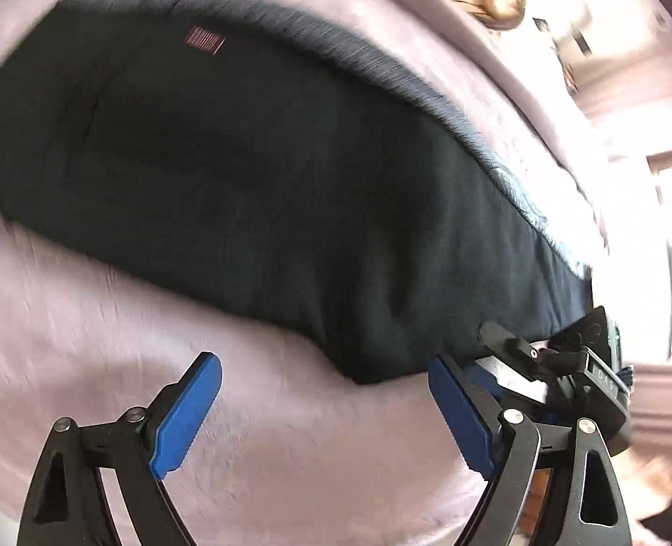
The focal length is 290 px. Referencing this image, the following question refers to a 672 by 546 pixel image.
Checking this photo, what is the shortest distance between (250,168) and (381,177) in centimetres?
6.9

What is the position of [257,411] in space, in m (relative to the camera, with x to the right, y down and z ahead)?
(-0.036, 0.063, 0.118)

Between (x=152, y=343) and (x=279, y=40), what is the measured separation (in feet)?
0.547

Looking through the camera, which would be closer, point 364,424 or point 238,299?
point 238,299

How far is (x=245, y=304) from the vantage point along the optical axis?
0.109 meters

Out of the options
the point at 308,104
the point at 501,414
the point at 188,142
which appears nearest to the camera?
the point at 501,414

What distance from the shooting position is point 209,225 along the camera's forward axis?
10.4 cm

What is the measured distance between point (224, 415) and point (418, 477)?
13.8cm

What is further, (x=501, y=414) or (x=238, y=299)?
(x=238, y=299)

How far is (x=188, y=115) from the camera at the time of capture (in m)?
0.099

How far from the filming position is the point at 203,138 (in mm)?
103

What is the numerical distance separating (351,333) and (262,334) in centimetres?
4.1

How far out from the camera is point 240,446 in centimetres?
11.1

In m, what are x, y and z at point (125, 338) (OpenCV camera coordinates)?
(-0.087, 0.027, 0.094)

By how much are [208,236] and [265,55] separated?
3.99 inches

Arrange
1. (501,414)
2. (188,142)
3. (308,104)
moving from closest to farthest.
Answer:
1. (501,414)
2. (188,142)
3. (308,104)

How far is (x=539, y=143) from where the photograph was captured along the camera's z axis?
1.034 ft

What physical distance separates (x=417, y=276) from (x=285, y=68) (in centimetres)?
13.2

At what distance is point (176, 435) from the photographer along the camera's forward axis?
0.067m

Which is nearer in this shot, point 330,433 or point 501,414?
point 501,414

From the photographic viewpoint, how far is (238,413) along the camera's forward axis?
11.4cm

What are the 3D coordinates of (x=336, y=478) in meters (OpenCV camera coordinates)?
(0.002, 0.111, 0.128)

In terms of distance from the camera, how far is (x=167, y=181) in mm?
96
